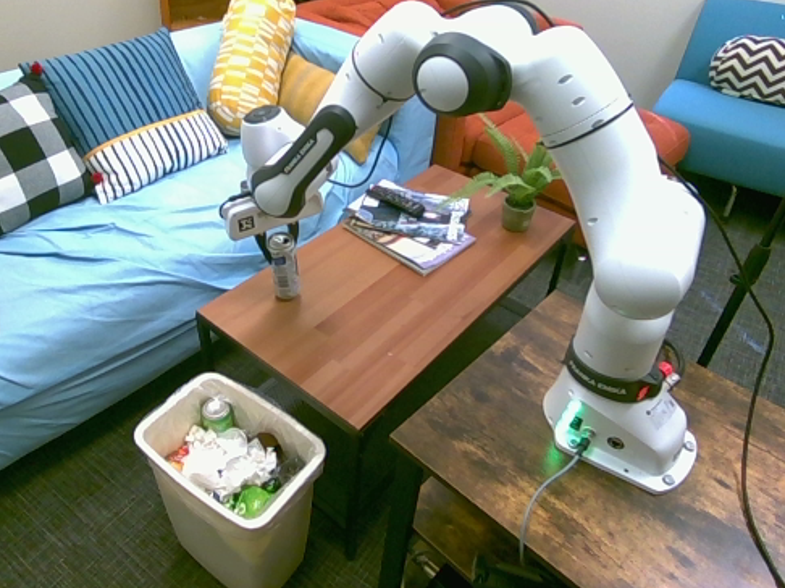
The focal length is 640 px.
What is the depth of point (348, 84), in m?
0.921
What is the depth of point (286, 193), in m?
1.028
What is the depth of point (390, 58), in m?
0.865
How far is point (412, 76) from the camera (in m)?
0.877
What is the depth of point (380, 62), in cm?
87.6
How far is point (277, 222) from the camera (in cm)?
125.7
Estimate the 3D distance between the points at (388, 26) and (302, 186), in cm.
28.0
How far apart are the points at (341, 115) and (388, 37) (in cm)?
12.7
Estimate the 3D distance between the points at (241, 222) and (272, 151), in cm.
17.1
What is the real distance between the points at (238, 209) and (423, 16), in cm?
51.9
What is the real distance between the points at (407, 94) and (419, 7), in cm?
11.9
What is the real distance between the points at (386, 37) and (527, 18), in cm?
18.0
